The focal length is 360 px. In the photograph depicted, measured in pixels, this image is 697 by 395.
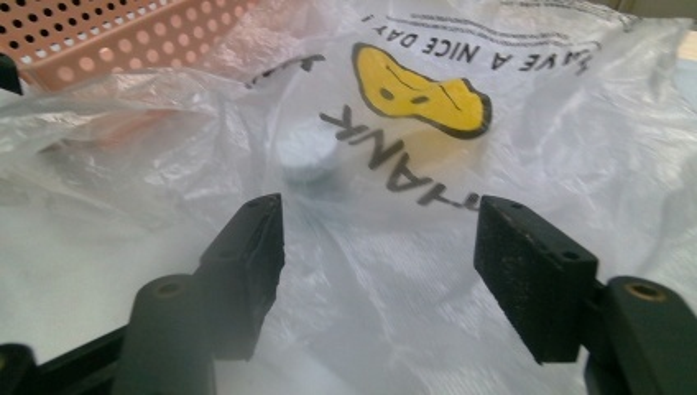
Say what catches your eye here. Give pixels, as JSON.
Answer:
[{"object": "clear plastic bag", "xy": [493, 165]}]

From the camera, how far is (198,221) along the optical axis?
0.785 ft

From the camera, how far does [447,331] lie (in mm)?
173

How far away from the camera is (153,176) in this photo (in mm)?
273

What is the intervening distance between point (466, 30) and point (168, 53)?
245 mm

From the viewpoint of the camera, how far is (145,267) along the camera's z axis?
8.70 inches

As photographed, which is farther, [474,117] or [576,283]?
[474,117]

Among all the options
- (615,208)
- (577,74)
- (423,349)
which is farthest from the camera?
(577,74)

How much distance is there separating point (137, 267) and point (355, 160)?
155mm

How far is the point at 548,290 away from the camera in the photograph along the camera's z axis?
0.234 ft

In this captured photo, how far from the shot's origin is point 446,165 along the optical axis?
9.25 inches

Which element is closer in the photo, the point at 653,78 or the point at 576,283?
the point at 576,283

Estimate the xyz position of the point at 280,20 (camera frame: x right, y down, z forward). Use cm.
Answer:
(-6.9, -18.1, 36.5)

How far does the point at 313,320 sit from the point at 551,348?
5.20 inches

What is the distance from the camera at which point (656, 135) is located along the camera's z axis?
0.766 ft

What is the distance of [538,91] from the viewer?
25.3 centimetres

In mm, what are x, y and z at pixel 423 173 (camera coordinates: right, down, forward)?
(49, -15, 234)
